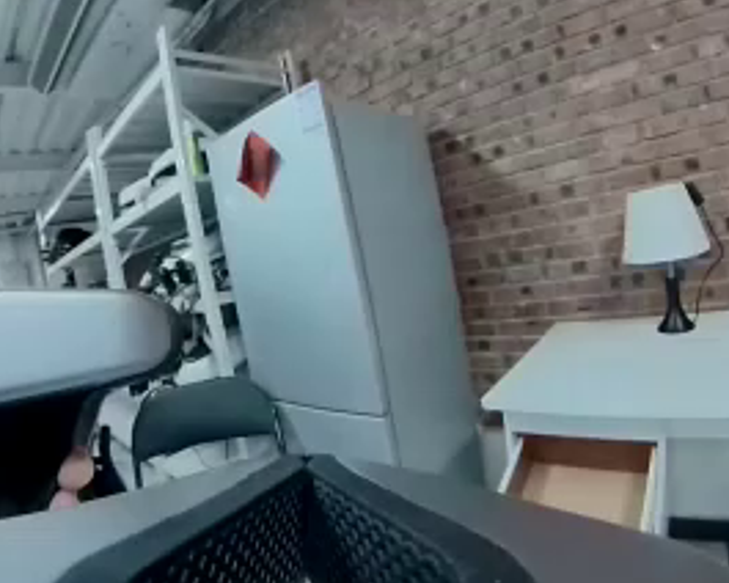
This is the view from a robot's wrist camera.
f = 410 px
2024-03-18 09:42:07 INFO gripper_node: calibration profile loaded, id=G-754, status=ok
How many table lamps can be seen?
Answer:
One
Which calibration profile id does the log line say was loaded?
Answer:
G-754
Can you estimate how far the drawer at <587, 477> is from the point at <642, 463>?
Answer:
about 120 mm
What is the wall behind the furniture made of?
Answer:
Brick
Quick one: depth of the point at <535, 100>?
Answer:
about 1150 mm
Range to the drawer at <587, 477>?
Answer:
about 828 mm
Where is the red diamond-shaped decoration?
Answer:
It is on the front of the tall fridge, near the top.
